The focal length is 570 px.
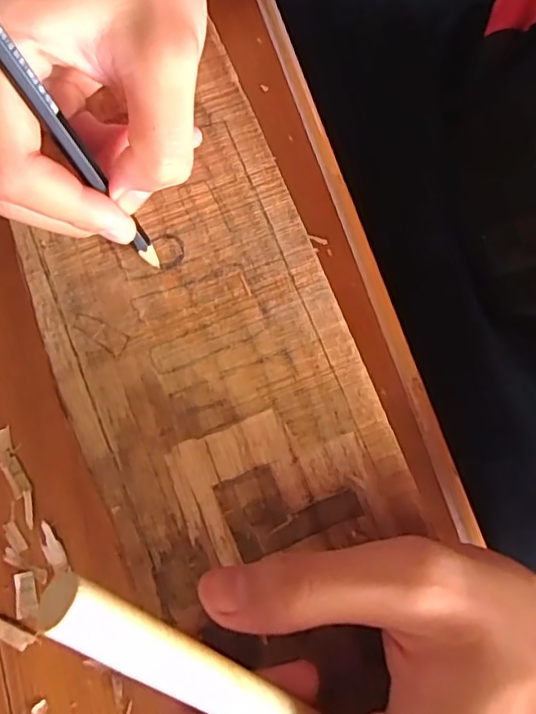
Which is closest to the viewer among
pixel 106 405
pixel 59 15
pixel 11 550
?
pixel 59 15

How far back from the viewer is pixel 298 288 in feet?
0.75

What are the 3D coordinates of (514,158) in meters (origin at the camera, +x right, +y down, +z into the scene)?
(0.150, -0.125, 0.359)

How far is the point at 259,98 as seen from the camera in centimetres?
27.8

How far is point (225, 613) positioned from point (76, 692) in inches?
4.43

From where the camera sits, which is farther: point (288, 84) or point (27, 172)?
point (288, 84)

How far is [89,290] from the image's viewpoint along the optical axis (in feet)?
0.71

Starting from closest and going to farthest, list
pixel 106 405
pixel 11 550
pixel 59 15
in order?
pixel 59 15 → pixel 106 405 → pixel 11 550

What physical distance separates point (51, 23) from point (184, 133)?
52 mm

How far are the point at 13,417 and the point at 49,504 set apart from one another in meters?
0.04

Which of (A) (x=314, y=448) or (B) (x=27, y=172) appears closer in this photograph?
(B) (x=27, y=172)

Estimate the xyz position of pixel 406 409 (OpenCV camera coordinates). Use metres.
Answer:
(0.061, 0.022, 0.273)

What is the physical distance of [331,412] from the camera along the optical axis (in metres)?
0.23

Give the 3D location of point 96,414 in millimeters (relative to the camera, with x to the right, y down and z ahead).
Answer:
(-66, 21, 214)

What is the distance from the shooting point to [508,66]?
1.243ft

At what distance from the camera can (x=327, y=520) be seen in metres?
0.22

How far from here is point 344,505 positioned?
0.733 ft

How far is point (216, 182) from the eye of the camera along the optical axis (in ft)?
0.75

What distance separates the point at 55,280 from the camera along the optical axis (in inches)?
8.50

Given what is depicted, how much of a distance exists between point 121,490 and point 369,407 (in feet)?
0.32

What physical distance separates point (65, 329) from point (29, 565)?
103 millimetres

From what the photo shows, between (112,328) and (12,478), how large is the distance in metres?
0.09

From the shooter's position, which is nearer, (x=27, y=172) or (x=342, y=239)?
(x=27, y=172)
